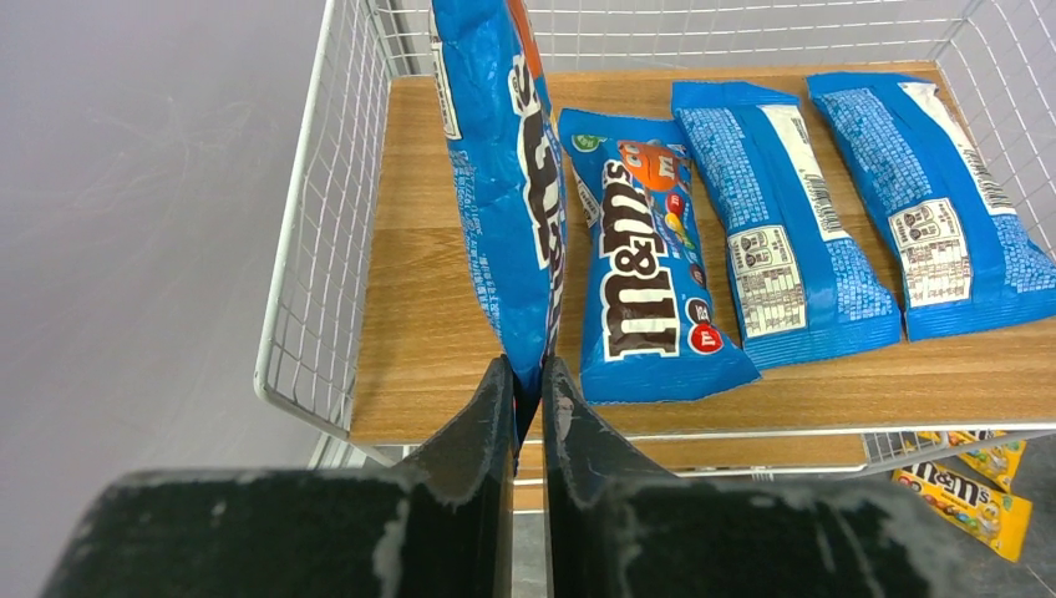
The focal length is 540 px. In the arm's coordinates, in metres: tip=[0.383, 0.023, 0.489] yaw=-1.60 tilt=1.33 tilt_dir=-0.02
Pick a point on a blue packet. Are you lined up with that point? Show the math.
Blue packet: pixel (820, 312)
Going straight down, the gripper lands at: (529, 367)
Gap right in the image ≈ 0.111 m
Gap up in the image ≈ 0.038 m
Image right, in the arm's axes = (cos(yaw), sin(yaw)) = (cos(-1.60), sin(-1.60)) = (-0.029, -1.000)
Image up, in the arm's axes = (-sin(yaw), cos(yaw)) = (1.000, -0.029)
Move = gap right × image right + gap up × image up = 0.111 × (-0.029, -1.000) + 0.038 × (1.000, -0.029) = (0.035, -0.112) m
New position = tip + move = (0.383, 0.023) + (0.035, -0.112) = (0.418, -0.089) m
Length of the move = √(0.035² + (-0.112)²) = 0.117 m
Lined up (within 0.02 m)? 0.117 ≥ 0.02, so no
